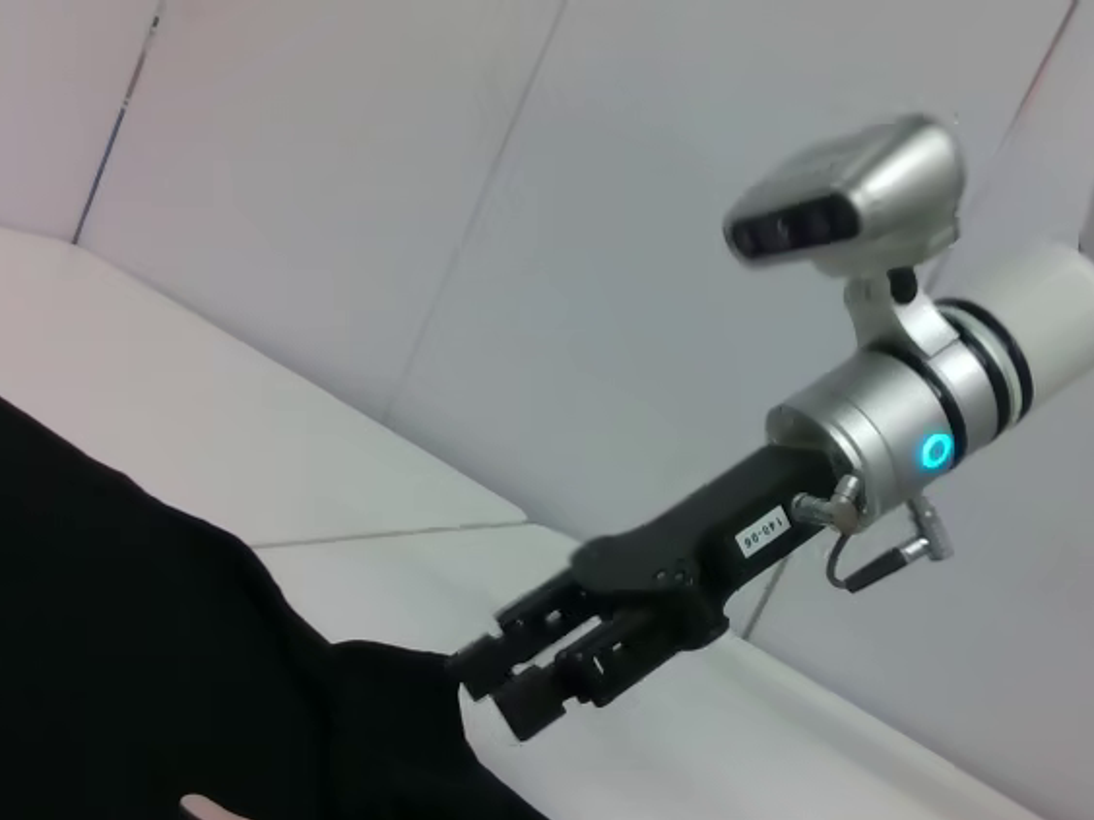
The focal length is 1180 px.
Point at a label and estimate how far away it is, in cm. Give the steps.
Position in the image: (772, 524)
Edge pixels: (739, 548), (785, 516)
Span in the image = √((785 - 739)² + (548 - 516)²) = 56 px
Real span ≈ 2.2 cm
Depth = focal length · real span / span in the image = 1180 · 2.2 / 56 = 46.4 cm
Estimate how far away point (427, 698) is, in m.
0.511
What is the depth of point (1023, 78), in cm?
77.2
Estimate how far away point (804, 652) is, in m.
0.845
